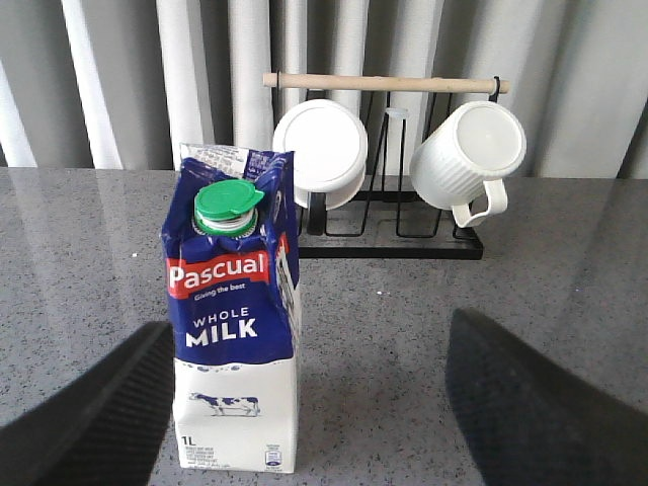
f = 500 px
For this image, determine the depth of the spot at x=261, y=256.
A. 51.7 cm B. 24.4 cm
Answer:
B
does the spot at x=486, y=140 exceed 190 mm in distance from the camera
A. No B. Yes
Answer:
B
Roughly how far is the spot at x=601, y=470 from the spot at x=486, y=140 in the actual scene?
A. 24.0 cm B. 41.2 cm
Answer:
B
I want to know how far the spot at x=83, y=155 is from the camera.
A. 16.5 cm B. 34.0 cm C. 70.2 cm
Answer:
C
